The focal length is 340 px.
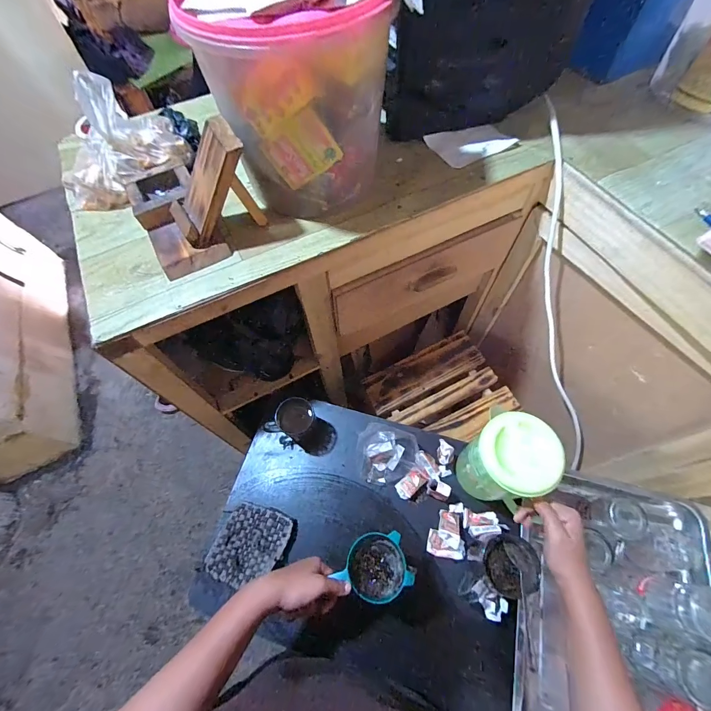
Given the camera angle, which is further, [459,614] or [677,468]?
[677,468]

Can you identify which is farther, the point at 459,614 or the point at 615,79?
the point at 615,79

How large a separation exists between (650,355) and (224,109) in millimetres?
802

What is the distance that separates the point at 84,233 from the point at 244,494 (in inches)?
20.38

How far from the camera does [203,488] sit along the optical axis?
4.532ft

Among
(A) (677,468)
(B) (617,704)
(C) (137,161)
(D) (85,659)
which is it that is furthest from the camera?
(D) (85,659)

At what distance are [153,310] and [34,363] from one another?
1429 millimetres

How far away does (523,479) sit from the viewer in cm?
44.6

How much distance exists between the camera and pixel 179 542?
1280 millimetres

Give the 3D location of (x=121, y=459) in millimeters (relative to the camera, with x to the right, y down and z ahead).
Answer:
(-981, 435, 1438)

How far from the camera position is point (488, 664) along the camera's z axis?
1.640 feet

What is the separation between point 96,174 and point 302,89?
0.391 metres

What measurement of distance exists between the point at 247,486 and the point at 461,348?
0.586m

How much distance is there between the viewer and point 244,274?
1.644 feet

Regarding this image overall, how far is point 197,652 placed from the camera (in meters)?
0.370

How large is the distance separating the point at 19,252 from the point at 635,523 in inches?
81.58

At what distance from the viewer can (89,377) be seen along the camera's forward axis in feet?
5.172

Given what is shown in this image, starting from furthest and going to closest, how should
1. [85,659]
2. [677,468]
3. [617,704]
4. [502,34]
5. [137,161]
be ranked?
[85,659]
[677,468]
[137,161]
[502,34]
[617,704]

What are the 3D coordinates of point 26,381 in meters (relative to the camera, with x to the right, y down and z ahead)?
(-1.310, 0.105, 1.369)

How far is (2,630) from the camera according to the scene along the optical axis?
3.924 ft

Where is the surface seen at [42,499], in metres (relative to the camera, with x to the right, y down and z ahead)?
(-1.242, 0.570, 1.363)

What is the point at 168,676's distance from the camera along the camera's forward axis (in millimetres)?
353
